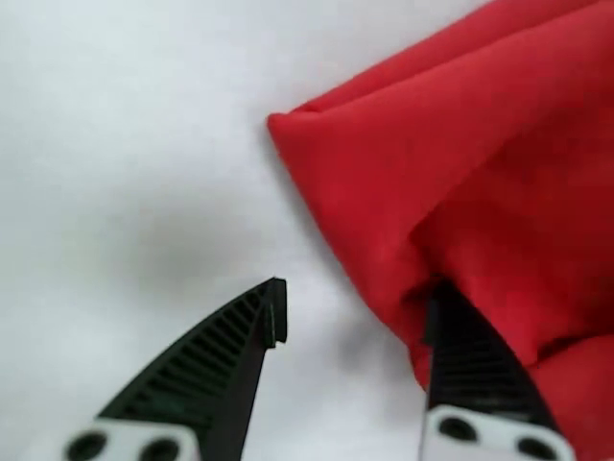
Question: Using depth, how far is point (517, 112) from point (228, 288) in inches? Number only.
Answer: 3.9

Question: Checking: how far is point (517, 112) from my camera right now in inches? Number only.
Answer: 4.4

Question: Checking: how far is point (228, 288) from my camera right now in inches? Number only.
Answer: 5.7

